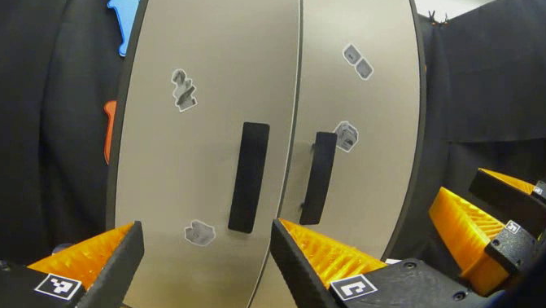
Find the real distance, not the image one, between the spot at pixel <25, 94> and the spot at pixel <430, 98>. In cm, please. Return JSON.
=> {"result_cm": 148.9}
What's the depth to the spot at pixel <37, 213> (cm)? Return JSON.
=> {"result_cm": 61.0}
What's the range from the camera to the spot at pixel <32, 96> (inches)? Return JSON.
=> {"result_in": 21.0}
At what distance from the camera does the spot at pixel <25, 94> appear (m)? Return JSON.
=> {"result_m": 0.501}
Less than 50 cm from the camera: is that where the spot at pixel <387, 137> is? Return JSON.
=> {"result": true}
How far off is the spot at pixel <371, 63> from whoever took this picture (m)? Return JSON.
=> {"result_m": 0.348}
